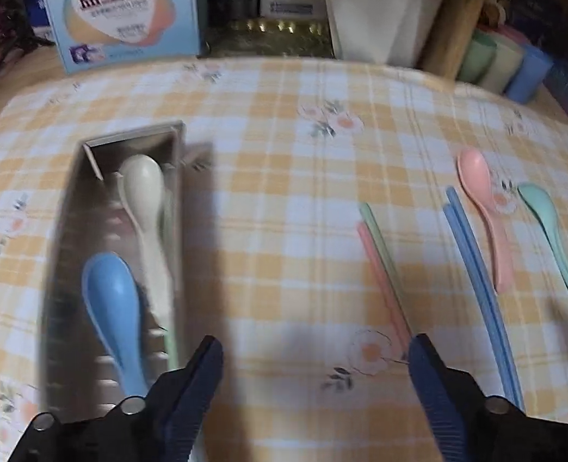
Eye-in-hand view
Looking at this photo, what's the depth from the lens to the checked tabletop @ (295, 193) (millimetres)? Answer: roughly 273 mm
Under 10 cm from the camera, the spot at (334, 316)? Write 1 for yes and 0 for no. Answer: 0
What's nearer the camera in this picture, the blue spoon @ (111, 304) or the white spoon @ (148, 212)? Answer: the blue spoon
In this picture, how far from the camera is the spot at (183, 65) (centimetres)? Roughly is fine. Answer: roughly 40 cm
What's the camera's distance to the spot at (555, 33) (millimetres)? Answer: roughly 473 mm
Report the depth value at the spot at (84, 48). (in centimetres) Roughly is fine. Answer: roughly 44 cm
